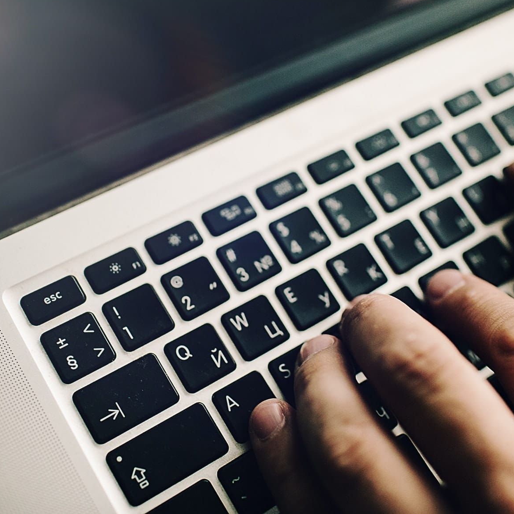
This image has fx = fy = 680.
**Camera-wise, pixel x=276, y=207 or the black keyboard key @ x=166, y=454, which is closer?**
The black keyboard key @ x=166, y=454 is nearer.

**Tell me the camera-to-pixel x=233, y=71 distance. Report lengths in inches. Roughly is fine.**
Roughly 8 in.

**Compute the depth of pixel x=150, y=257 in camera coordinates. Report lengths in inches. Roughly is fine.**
Close to 7 in.

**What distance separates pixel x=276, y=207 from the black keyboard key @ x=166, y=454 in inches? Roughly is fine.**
~3 in

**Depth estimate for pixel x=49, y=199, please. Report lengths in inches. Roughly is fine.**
7 in from the camera.

